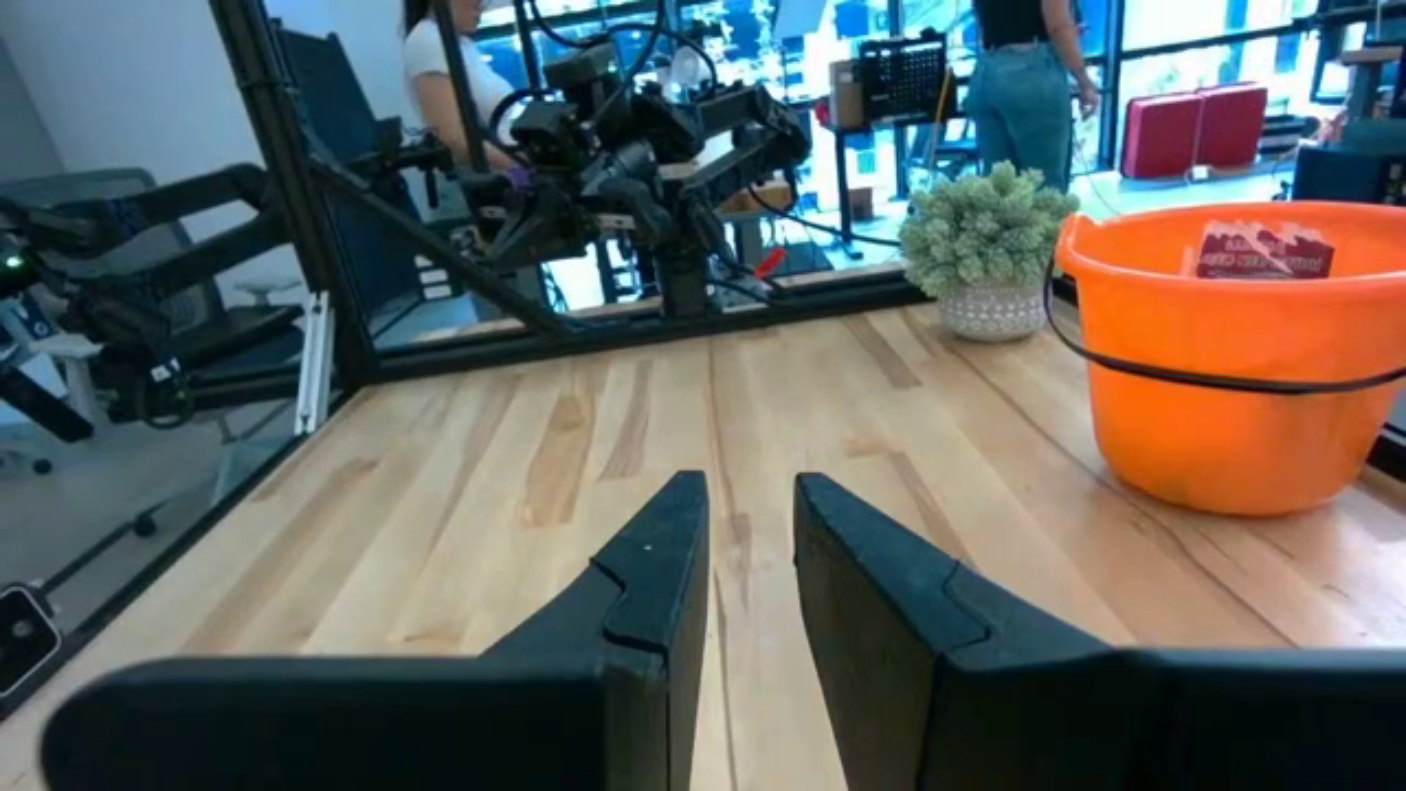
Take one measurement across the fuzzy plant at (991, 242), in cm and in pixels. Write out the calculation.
True span ≈ 8.8 cm
Edges: (982, 177), (998, 283)
Span in the image = √((998 - 982)² + (283 - 177)²) = 107 px
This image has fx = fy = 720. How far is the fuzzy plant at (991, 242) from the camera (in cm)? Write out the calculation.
Distance = focal length · true span / span in the image = 720 · 8.8 / 107 = 59.2 cm
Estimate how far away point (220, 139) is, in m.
3.881
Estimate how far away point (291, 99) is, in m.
0.662
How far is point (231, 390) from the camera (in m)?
0.782
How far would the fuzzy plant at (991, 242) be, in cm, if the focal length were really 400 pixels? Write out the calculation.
Distance = focal length · true span / span in the image = 400 · 8.8 / 107 = 32.9 cm
